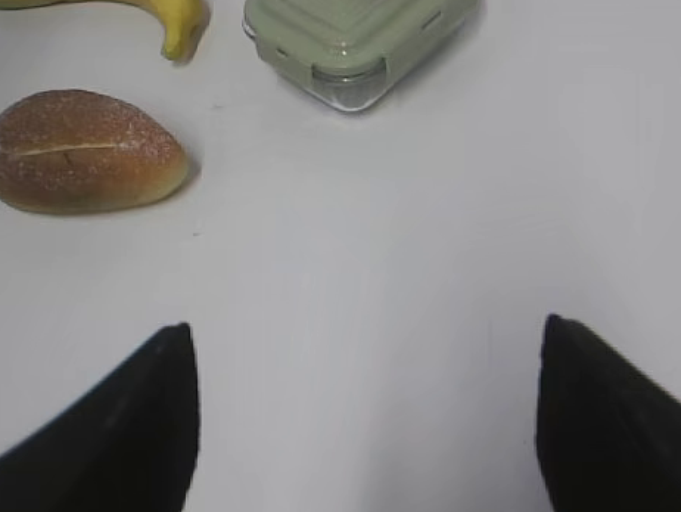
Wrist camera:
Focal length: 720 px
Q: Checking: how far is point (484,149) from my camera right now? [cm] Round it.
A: 42 centimeters
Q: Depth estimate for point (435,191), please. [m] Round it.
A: 0.41 meters
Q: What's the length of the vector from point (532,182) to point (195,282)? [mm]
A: 196 millimeters
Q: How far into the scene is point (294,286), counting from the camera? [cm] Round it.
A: 39 centimeters
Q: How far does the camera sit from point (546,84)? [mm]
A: 445 millimeters
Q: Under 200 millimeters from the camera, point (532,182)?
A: nope
